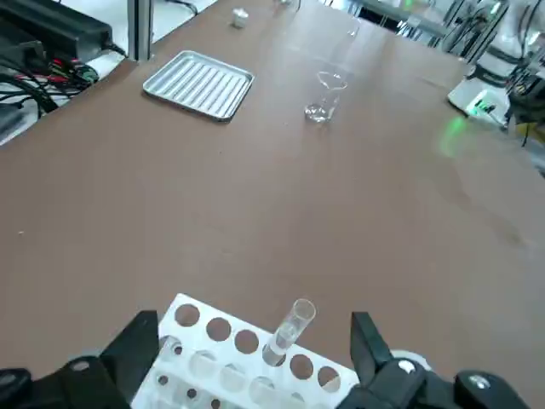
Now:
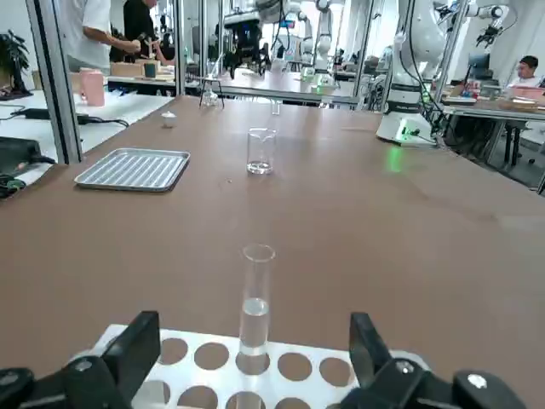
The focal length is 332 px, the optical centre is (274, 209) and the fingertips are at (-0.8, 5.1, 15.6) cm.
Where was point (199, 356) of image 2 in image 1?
[238, 339]
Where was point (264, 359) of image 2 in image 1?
[282, 356]
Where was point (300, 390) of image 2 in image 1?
[301, 387]
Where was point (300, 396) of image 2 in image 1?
[301, 392]
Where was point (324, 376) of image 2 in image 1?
[320, 381]
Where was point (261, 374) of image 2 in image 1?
[278, 367]
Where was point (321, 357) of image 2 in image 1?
[322, 365]
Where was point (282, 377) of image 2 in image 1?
[291, 372]
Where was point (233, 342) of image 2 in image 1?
[264, 335]
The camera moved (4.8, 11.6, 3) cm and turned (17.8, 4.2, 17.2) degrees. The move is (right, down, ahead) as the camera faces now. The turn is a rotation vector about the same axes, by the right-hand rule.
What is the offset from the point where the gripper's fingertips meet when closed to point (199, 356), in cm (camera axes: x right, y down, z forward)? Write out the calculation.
Match in image 1: (238, 339)
Lens distortion: small
Without the rotation = (238, 339) rotated by (-17.8, -4.2, -17.2) degrees = (270, 490)
Shift in y = 490 - 356 = 134 px
Pixels from centre = 490 - 209 = 281 px
Depth = (focal length * move down - pixels from centre * move ahead) / shift = (332 * 11.6 - 281 * 3) / 134 = (3851.2 - 843) / 134 = 3008.2 / 134 = 22.4 cm
Right of the camera = (x - centre x) * depth / focal length = (199 - 274) * 22.4 / 332 = -5.1 cm
Down from the camera = (y - centre y) * depth / focal length = (356 - 209) * 22.4 / 332 = 9.9 cm
From the fingertips = (right, down, depth) - fingertips = (-5.1, 9.9, 22.4) - (-0.8, 5.1, 15.6) = (-4.3, 4.8, 6.8) cm
If I closed now, would that point be between the fingertips? no
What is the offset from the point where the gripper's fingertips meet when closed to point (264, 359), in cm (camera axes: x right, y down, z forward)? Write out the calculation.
Match in image 1: (282, 356)
Lens distortion: small
Without the rotation = (282, 356) rotated by (-17.8, -4.2, -17.2) degrees = (327, 494)
Shift in y = 494 - 359 = 135 px
Pixels from centre = 494 - 209 = 285 px
Depth = (focal length * move down - pixels from centre * move ahead) / shift = (332 * 11.6 - 285 * 3) / 135 = (3851.2 - 855) / 135 = 2996.2 / 135 = 22.2 cm
Right of the camera = (x - centre x) * depth / focal length = (264 - 274) * 22.2 / 332 = -0.7 cm
Down from the camera = (y - centre y) * depth / focal length = (359 - 209) * 22.2 / 332 = 10.0 cm
From the fingertips = (right, down, depth) - fingertips = (-0.7, 10.0, 22.2) - (-0.8, 5.1, 15.6) = (0.1, 4.9, 6.6) cm
If I closed now, would that point be between the fingertips? no
